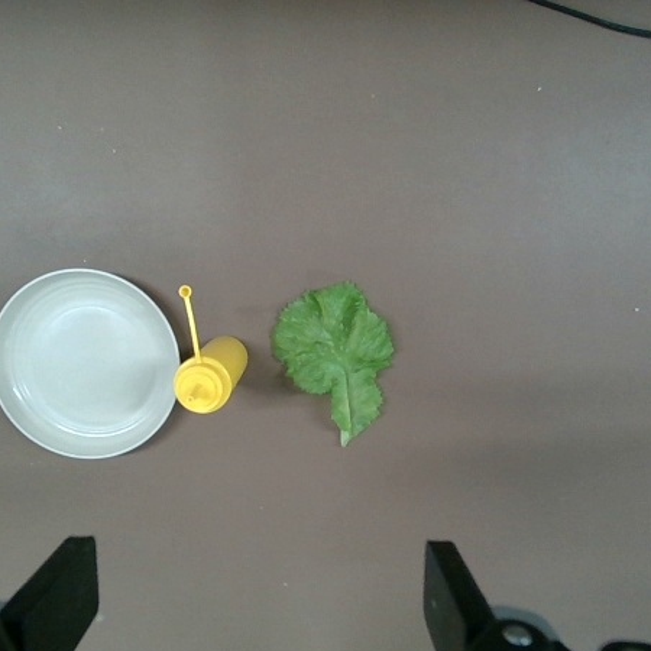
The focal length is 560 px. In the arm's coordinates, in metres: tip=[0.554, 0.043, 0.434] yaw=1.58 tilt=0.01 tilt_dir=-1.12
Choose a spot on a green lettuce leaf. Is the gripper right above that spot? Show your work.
Green lettuce leaf: at (333, 346)
Going straight down, the gripper lands at: (292, 358)
Error right in the picture: about 0.043 m
Error up in the picture: about 0.013 m
Picture right, in the arm's axes = (cos(yaw), sin(yaw)) = (cos(1.58), sin(1.58)) = (-0.009, 1.000)
Picture up, in the arm's axes = (-sin(yaw), cos(yaw)) = (-1.000, -0.009)
Move = error right * picture right + error up * picture up = 0.043 * (-0.009, 1.000) + 0.013 * (-1.000, -0.009) = (-0.013, 0.043) m
New position = tip + move = (0.554, 0.043) + (-0.013, 0.043) = (0.541, 0.086) m
Length of the move = sqrt((-0.013)^2 + 0.043^2) = 0.045 m
Lined up (within 0.02 m)? 0.045 >= 0.02, so no
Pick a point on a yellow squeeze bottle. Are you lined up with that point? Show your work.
Yellow squeeze bottle: at (207, 376)
Going straight down, the gripper lands at: (292, 358)
Error right in the picture: about -0.064 m
Error up in the picture: about 0.006 m (measured parallel to the ground, though from here the point appears below the landing spot)
Picture right, in the arm's axes = (cos(yaw), sin(yaw)) = (cos(1.58), sin(1.58)) = (-0.009, 1.000)
Picture up, in the arm's axes = (-sin(yaw), cos(yaw)) = (-1.000, -0.009)
Move = error right * picture right + error up * picture up = -0.064 * (-0.009, 1.000) + 0.006 * (-1.000, -0.009) = (-0.005, -0.064) m
New position = tip + move = (0.554, 0.043) + (-0.005, -0.064) = (0.549, -0.021) m
Length of the move = sqrt((-0.005)^2 + (-0.064)^2) = 0.064 m
Lined up (within 0.02 m)? 0.064 >= 0.02, so no
